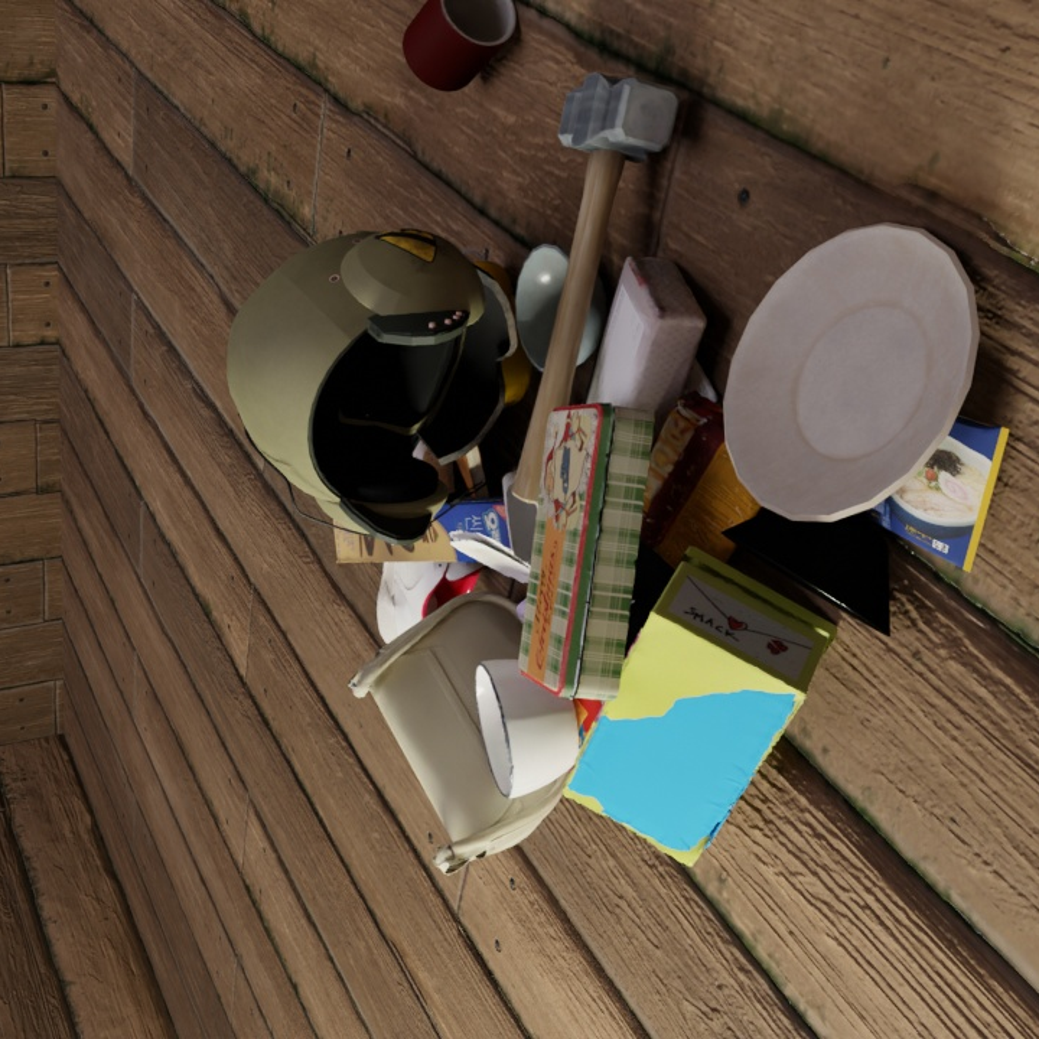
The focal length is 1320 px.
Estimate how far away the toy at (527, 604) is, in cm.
109.5
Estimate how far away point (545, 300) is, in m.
1.08
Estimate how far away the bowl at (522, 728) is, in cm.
111.7
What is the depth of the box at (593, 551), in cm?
94.0
